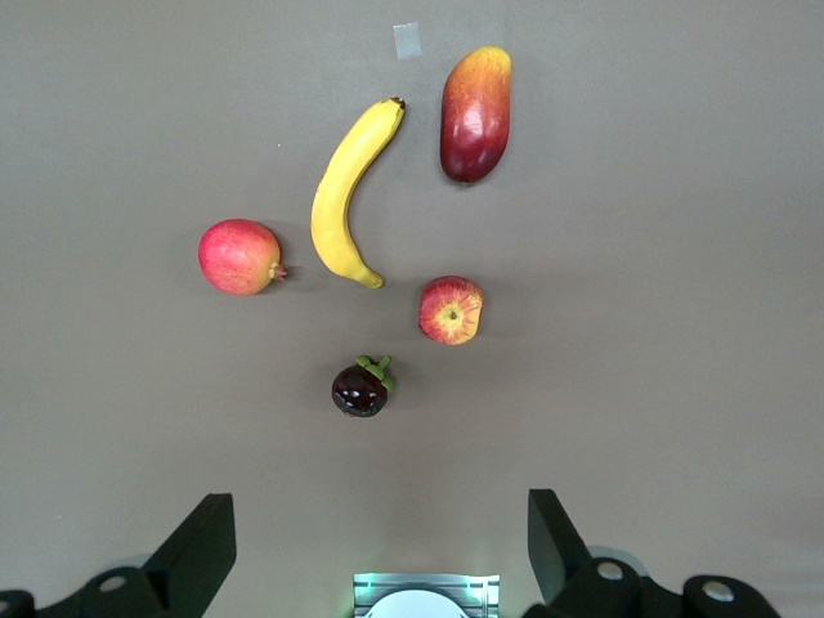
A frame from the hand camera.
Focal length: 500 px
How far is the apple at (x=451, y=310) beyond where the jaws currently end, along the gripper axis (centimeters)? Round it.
34
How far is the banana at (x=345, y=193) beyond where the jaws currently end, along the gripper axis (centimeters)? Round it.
34
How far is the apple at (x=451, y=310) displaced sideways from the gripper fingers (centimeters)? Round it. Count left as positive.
-4
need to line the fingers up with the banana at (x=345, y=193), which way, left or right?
left
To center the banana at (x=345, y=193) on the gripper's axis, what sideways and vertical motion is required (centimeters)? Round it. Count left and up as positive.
[6, 15]
